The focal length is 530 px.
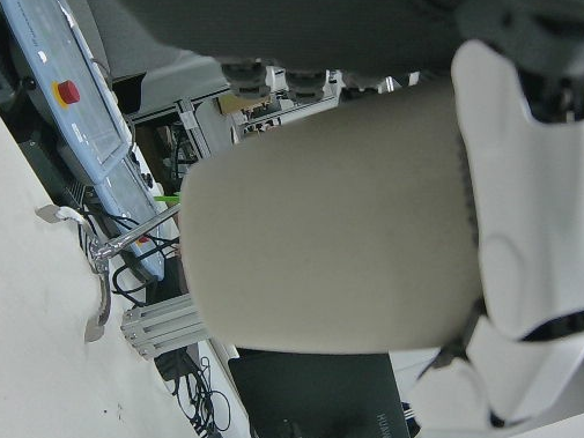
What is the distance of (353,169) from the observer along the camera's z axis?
0.354 feet

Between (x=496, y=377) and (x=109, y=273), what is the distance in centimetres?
66.3

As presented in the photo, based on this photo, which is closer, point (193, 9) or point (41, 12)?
point (193, 9)

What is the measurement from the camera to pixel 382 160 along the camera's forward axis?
0.348 feet

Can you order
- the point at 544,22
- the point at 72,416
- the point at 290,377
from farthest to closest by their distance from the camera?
1. the point at 290,377
2. the point at 72,416
3. the point at 544,22

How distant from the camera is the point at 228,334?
0.126m

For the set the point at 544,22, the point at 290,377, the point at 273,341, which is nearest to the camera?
the point at 544,22

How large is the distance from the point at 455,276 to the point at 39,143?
66.6cm

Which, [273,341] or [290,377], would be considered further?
[290,377]

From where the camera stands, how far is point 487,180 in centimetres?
8.1

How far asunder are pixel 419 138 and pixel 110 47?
1.800m

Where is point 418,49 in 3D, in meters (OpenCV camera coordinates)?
(0.022, -0.030, 0.093)

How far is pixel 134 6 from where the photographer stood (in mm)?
85

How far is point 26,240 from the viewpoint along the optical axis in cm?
53.3

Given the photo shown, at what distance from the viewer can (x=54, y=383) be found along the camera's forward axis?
1.666 ft

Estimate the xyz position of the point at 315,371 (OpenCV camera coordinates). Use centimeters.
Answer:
(4.8, 31.3, 110.4)

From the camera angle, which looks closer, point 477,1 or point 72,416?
point 477,1

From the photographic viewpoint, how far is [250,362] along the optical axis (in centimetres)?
109.7

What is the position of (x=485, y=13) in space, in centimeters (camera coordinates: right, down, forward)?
(2.7, -2.8, 7.2)

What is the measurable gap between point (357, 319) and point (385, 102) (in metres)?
0.047

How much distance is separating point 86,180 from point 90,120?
0.331ft

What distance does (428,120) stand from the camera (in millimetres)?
106

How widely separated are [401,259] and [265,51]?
47mm
